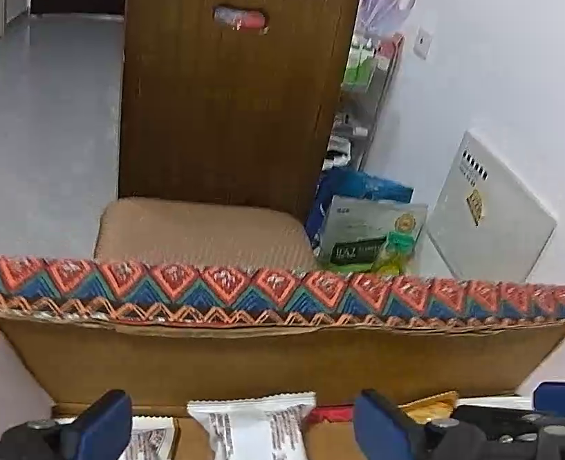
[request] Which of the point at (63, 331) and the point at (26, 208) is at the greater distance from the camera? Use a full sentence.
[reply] Between the point at (63, 331) and the point at (26, 208), the object deeper in the scene is the point at (26, 208).
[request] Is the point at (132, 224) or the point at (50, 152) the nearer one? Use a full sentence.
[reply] Between the point at (132, 224) and the point at (50, 152), the one more in the foreground is the point at (132, 224).
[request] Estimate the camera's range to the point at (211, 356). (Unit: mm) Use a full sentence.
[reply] Seen from the camera, the point at (211, 356) lies at a depth of 233 millimeters.
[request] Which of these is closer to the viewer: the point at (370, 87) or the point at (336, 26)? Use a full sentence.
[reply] In this photo, of the point at (370, 87) and the point at (336, 26), the one closer to the camera is the point at (336, 26).
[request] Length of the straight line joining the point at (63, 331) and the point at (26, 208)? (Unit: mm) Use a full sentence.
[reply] The distance separating the point at (63, 331) and the point at (26, 208) is roughly 1596 millimeters.
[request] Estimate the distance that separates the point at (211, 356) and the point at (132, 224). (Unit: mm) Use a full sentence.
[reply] distance from the point at (211, 356) to the point at (132, 224) is roughly 650 millimeters
